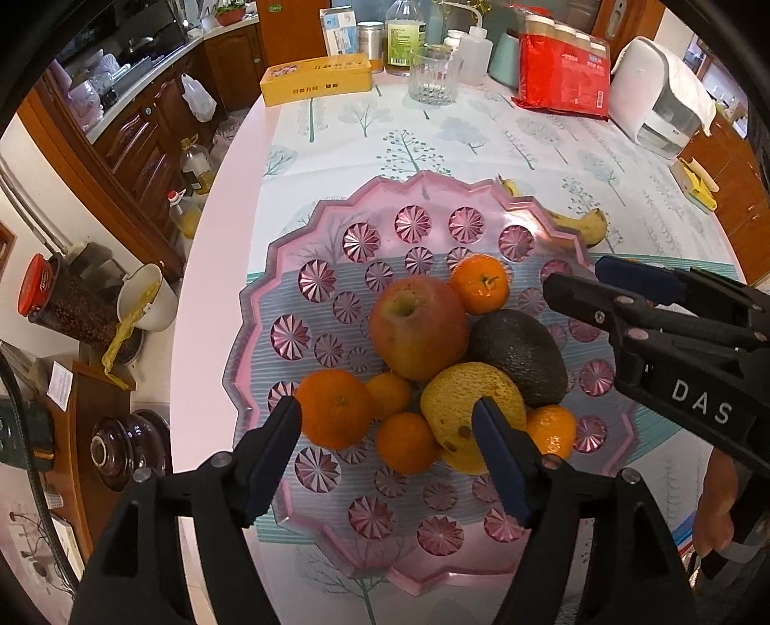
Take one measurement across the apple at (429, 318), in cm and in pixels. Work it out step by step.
True size ≈ 6.2 cm
Opposite edges: (377, 352), (459, 300)
Apparent size = √((459 - 377)² + (352 - 300)²) = 97 px
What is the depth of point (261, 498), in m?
0.071
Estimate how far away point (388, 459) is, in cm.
16.1
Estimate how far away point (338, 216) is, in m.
0.197
